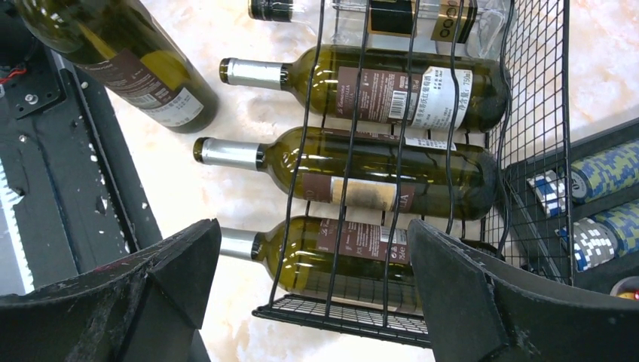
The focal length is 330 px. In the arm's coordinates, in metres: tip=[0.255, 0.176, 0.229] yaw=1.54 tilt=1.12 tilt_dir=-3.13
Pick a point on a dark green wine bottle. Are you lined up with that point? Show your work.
Dark green wine bottle: at (273, 75)
Spot straight below the gripper: (324, 246)
Gap right in the image ≈ -0.055 m
Gap up in the image ≈ 0.177 m
Image right, in the arm's axes = (cos(yaw), sin(yaw)) = (cos(1.54), sin(1.54)) = (0.031, 1.000)
Image up, in the arm's axes = (-sin(yaw), cos(yaw)) = (-1.000, 0.031)
Move = gap right × image right + gap up × image up = -0.055 × (0.031, 1.000) + 0.177 × (-1.000, 0.031) = (-0.179, -0.050) m
Goal = tip + move = (0.255, 0.176) + (-0.179, -0.050) = (0.076, 0.126) m
Length of the move = √((-0.179)² + (-0.050)²) = 0.186 m
Lined up (within 0.02 m)? 0.186 ≥ 0.02, so no
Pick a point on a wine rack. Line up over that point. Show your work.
Wine rack: at (395, 323)
Spot straight below the gripper: (324, 246)
Gap right in the image ≈ 0.059 m
Gap up in the image ≈ -0.063 m
Image right, in the arm's axes = (cos(yaw), sin(yaw)) = (cos(1.54), sin(1.54)) = (0.031, 1.000)
Image up, in the arm's axes = (-sin(yaw), cos(yaw)) = (-1.000, 0.031)
Move = gap right × image right + gap up × image up = 0.059 × (0.031, 1.000) + (-0.063) × (-1.000, 0.031) = (0.065, 0.057) m
Goal = tip + move = (0.255, 0.176) + (0.065, 0.057) = (0.320, 0.233) m
Length of the move = √(0.065² + 0.057²) = 0.086 m
Lined up to begin with (within 0.02 m)? 0.086 ≥ 0.02, so no
